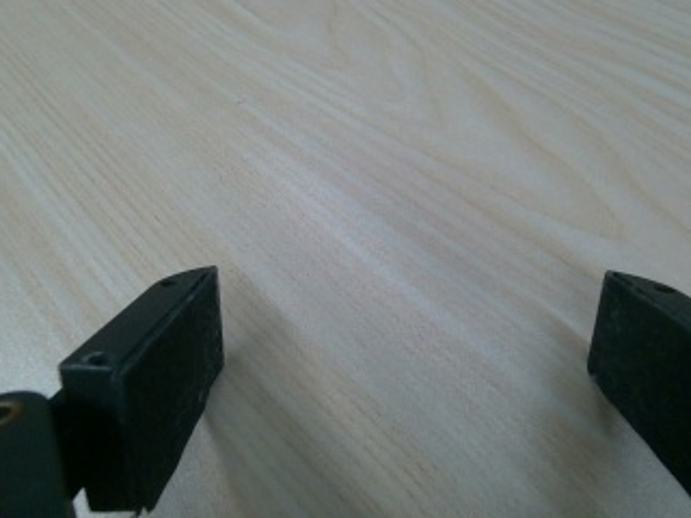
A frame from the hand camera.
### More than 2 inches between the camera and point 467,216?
Yes.

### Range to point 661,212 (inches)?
4.8 inches.

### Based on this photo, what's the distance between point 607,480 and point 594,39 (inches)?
5.4 inches.

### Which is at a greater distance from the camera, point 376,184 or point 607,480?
Point 376,184.

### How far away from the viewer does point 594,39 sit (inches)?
6.1 inches.

